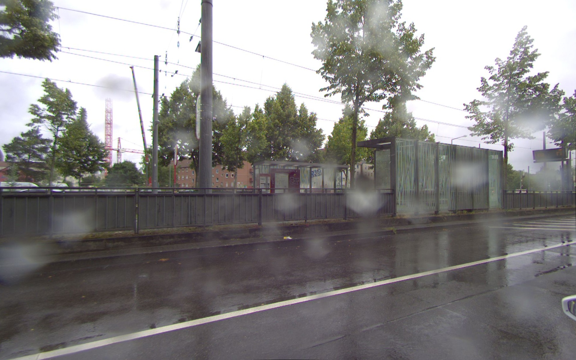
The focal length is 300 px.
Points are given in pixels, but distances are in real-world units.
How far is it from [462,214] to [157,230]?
37.1ft

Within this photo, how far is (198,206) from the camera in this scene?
6874 millimetres

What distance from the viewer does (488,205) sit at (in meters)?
13.3

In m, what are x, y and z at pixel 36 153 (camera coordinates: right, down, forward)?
(-65.16, -7.05, 75.78)

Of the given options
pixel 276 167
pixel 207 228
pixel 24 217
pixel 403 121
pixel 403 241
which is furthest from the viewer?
pixel 403 121

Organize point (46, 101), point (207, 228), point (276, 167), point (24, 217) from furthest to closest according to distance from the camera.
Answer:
1. point (276, 167)
2. point (46, 101)
3. point (207, 228)
4. point (24, 217)

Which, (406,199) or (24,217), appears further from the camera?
(406,199)

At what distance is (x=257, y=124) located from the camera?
1972 cm

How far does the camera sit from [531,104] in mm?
14043

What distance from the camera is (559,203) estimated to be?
1716cm

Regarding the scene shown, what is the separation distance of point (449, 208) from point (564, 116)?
1554 centimetres

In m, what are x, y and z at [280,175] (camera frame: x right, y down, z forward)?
(-0.74, -0.43, 21.74)

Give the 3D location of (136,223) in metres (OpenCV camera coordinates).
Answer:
(-3.23, 0.83, 6.22)

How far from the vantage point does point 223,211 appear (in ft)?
23.5

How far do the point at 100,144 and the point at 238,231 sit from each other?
81.8ft

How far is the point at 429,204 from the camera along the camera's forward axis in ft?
36.8

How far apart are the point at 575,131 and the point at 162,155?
3254 cm

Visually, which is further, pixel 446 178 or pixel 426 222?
pixel 446 178

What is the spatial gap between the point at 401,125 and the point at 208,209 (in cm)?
4132

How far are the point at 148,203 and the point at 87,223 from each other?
1142 mm

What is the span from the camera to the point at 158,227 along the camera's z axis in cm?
662

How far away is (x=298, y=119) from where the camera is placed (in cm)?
3226

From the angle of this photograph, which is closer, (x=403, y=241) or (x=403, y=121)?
(x=403, y=241)
